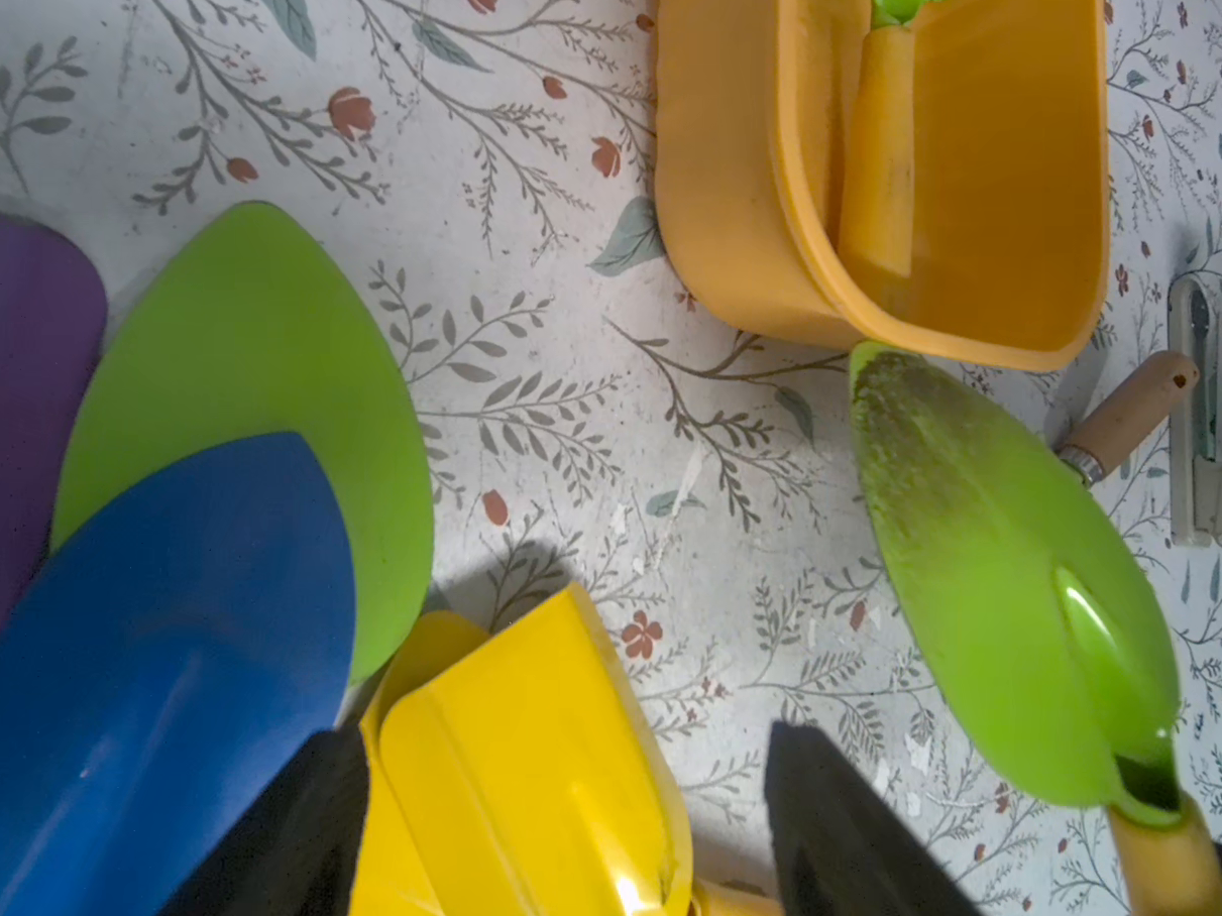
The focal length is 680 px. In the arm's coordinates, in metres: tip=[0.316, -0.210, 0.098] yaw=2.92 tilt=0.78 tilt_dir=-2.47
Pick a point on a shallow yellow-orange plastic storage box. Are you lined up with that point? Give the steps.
Shallow yellow-orange plastic storage box: at (763, 22)
Where the gripper would land if it went straight down: (410, 656)
Gap right in the picture ~ 0.070 m
Gap up in the picture ~ 0.136 m
Picture right, in the arm's axes = (cos(yaw), sin(yaw)) = (cos(2.92), sin(2.92)) = (-0.976, 0.220)
Picture up, in the arm's axes = (-sin(yaw), cos(yaw)) = (-0.220, -0.976)
Move = gap right * picture right + gap up * picture up = 0.070 * (-0.976, 0.220) + 0.136 * (-0.220, -0.976) = (-0.098, -0.117) m
New position = tip + move = (0.316, -0.210) + (-0.098, -0.117) = (0.218, -0.327) m
Length of the move = sqrt((-0.098)**2 + (-0.117)**2) = 0.153 m
Lined up (within 0.02 m)? 0.153 >= 0.02, so no
